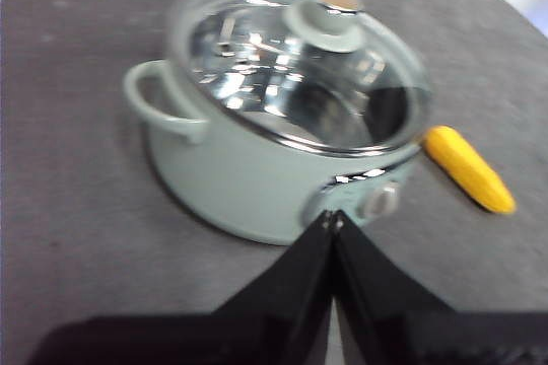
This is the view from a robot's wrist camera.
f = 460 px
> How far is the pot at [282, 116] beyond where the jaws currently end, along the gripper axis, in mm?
About 387 mm.
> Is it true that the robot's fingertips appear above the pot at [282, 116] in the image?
No.
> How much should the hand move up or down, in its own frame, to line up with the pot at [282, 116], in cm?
9.6 cm down.
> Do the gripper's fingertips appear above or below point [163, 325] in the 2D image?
Above.
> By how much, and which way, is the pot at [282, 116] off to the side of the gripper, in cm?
5.7 cm to the left.
